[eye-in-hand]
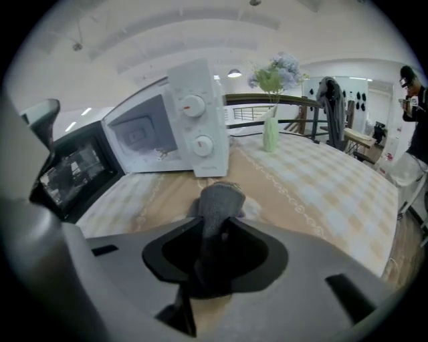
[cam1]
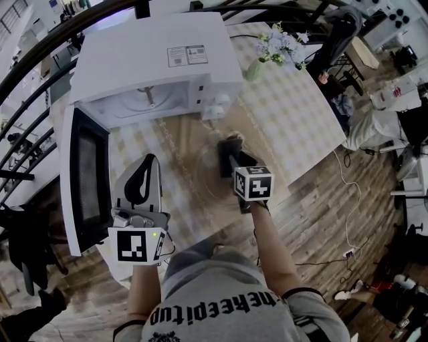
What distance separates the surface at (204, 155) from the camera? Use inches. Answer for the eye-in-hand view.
7.8 in

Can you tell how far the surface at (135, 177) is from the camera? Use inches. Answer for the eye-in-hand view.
12.7 in

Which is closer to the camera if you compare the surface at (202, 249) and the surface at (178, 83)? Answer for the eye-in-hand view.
the surface at (202, 249)

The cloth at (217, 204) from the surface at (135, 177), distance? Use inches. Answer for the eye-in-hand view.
14.7 in

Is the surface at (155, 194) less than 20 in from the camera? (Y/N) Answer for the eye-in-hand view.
Y

